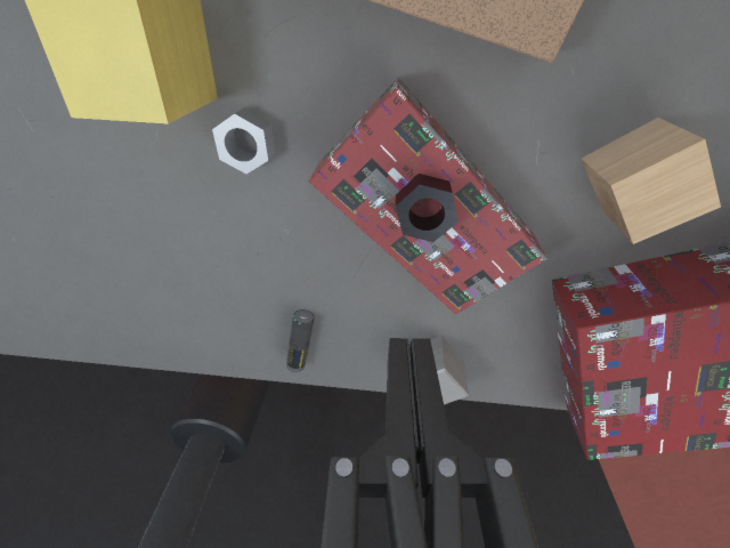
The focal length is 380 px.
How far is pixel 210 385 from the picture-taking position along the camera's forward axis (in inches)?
18.03

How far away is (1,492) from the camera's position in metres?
0.571

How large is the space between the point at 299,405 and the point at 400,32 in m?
0.645

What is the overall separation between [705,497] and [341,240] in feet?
9.284

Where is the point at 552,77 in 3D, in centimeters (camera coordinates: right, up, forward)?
(10.6, 11.1, 21.3)

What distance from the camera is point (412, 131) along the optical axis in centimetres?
20.4

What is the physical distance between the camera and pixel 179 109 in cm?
19.7

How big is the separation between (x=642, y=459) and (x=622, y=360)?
2214 mm

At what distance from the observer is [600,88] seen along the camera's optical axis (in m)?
0.215

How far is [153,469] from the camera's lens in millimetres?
606

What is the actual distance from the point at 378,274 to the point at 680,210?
192 mm

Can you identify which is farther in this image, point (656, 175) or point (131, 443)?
point (131, 443)

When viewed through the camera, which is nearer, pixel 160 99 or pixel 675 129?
pixel 160 99

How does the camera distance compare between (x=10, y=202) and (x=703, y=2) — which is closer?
(x=703, y=2)

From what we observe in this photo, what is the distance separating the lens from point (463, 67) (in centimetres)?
21.5

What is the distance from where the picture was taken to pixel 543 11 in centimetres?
17.1

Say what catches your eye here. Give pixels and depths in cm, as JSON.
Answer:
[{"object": "nut", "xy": [430, 223], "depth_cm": 22.5}, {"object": "battery", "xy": [299, 340], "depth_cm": 33.1}, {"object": "box", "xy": [391, 167], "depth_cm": 21.7}, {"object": "block", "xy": [127, 57], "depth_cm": 17.2}, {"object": "cube", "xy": [653, 179], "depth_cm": 19.9}]

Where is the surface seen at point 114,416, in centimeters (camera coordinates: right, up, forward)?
(-44.9, -25.5, 68.0)
